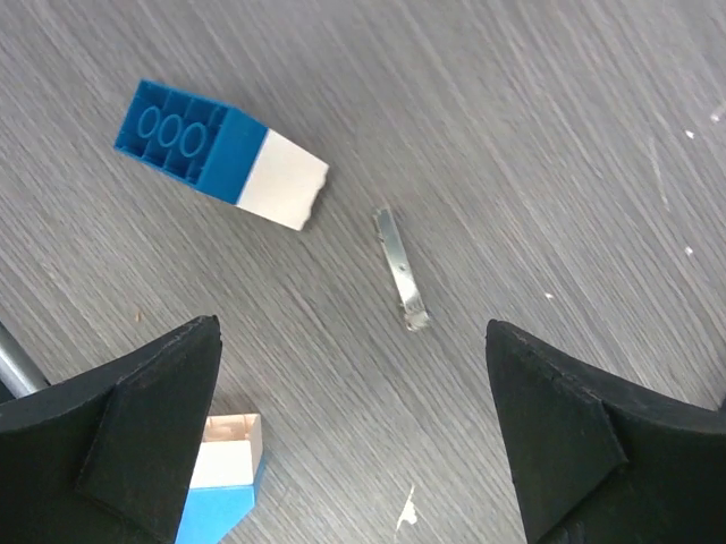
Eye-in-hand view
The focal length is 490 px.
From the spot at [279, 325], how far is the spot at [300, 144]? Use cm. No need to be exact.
8
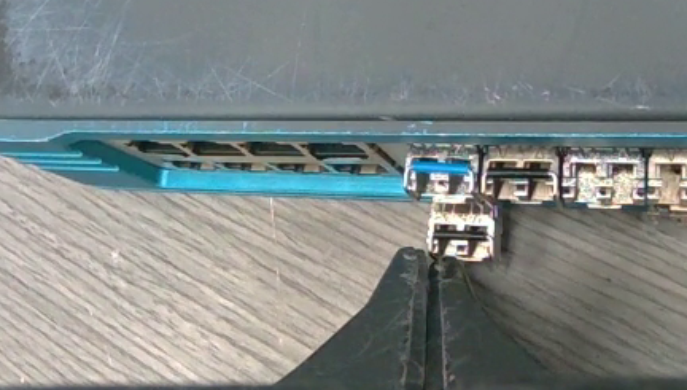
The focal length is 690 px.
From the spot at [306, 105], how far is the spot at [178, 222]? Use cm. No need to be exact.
7
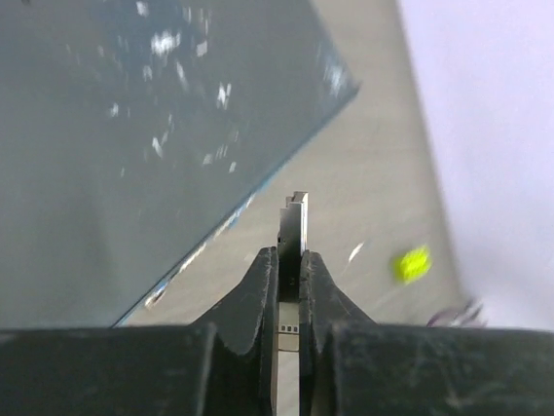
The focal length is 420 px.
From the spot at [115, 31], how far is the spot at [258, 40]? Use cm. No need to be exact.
14
